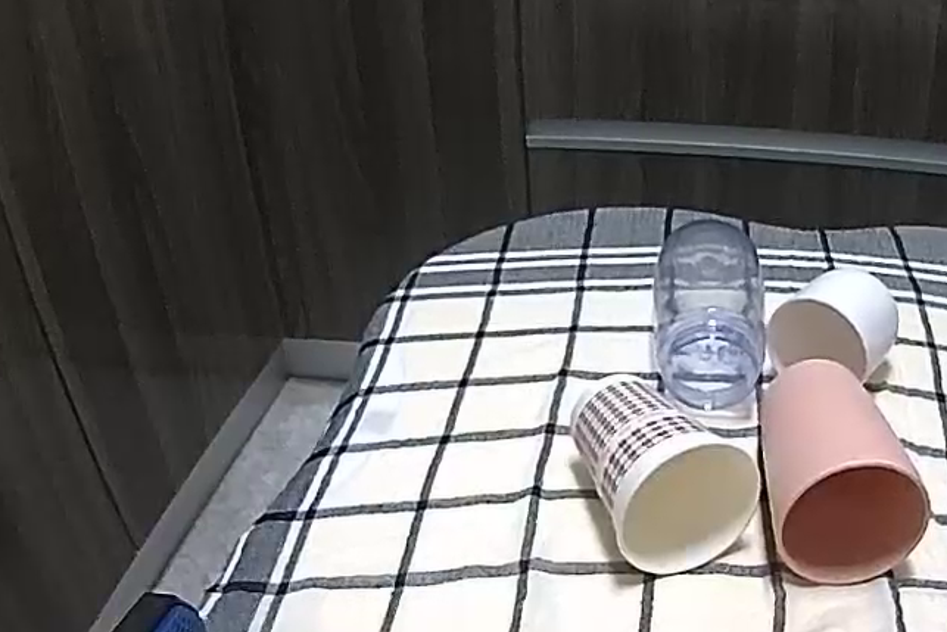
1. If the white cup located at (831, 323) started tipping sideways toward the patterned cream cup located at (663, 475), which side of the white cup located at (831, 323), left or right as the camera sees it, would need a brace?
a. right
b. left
b
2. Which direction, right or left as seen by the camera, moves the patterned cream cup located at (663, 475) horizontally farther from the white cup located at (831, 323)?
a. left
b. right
a
